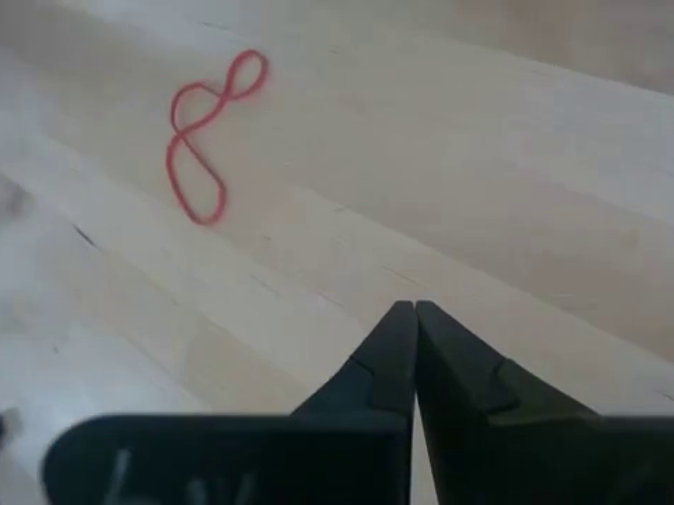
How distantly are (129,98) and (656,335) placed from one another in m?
0.334

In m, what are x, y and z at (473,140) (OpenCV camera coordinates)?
(0.062, -0.050, 0.202)

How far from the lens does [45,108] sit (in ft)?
1.211

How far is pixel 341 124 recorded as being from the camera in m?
0.236

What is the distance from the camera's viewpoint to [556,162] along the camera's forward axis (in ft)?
0.604

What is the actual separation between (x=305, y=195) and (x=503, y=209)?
104 mm

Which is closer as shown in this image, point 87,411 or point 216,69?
point 216,69

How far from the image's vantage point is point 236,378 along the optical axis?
263 mm

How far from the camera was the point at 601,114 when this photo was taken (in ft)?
0.578

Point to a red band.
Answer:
(181, 133)

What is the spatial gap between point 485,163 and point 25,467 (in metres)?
0.396

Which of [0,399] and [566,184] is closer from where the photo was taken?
[566,184]

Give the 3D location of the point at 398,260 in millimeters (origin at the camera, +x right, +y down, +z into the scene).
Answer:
(30, 4, 217)

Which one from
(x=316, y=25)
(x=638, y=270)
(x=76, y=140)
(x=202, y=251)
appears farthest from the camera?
(x=76, y=140)

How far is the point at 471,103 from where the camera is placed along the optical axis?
8.00 inches

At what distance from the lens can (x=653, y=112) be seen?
167 mm

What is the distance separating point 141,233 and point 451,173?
208mm

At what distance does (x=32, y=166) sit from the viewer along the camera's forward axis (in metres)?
0.374
